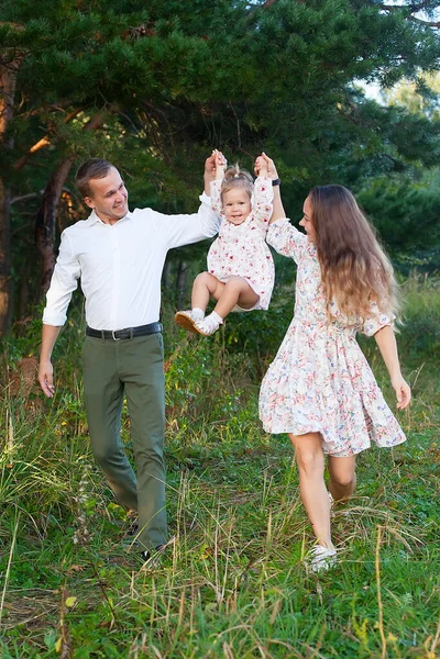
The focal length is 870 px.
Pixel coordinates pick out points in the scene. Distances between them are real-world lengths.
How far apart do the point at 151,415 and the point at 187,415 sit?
2616 mm

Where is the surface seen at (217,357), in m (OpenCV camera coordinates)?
(-0.03, 0.28, 8.59)

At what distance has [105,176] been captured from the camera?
4645 millimetres

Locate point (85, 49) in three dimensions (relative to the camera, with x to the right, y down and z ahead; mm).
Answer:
(-1059, -2200, 6820)

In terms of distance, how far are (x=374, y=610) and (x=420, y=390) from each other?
21.5 ft

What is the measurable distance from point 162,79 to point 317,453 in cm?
372

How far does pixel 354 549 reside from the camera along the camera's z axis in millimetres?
4281

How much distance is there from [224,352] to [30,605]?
5.10 m

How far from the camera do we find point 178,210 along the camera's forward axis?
10.1 metres

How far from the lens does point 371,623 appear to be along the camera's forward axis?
3.56 metres

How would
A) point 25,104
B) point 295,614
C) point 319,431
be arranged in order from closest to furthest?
point 295,614 < point 319,431 < point 25,104

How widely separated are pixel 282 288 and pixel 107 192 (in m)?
7.43

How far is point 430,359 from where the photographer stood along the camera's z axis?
1253cm

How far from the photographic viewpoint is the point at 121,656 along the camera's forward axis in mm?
3344

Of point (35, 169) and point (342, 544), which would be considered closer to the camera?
point (342, 544)

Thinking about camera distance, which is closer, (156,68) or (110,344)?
(110,344)

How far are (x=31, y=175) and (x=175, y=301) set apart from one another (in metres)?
2.57

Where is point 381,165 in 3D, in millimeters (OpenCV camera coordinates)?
(1967, -2007, 10594)

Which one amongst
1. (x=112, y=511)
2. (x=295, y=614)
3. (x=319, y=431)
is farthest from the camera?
(x=112, y=511)

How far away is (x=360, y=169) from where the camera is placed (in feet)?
35.6

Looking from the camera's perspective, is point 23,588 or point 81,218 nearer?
point 23,588

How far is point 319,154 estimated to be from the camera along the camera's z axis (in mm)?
9531

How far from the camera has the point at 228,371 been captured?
871cm
